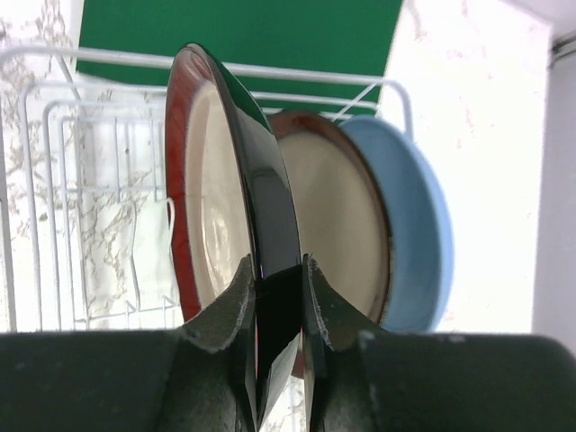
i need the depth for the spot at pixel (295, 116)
25.4 cm
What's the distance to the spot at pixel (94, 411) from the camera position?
3.0 cm
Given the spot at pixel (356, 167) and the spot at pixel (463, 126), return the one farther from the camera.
the spot at pixel (463, 126)
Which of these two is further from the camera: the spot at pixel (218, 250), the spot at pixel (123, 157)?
the spot at pixel (123, 157)
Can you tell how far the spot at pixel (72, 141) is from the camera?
31.6 cm
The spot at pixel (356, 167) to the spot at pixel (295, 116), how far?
7.1 cm
